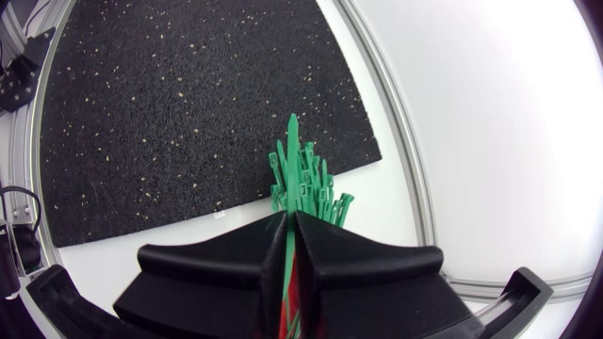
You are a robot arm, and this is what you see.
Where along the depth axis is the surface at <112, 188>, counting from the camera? About 0.197 m from the camera.
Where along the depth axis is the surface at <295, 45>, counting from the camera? About 0.363 m from the camera.
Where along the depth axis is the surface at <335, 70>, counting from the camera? About 0.392 m from the camera.
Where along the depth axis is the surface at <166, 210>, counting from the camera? About 0.225 m from the camera.
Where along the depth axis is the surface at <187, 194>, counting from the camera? About 0.241 m from the camera.
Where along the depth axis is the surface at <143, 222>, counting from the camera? About 0.209 m from the camera.
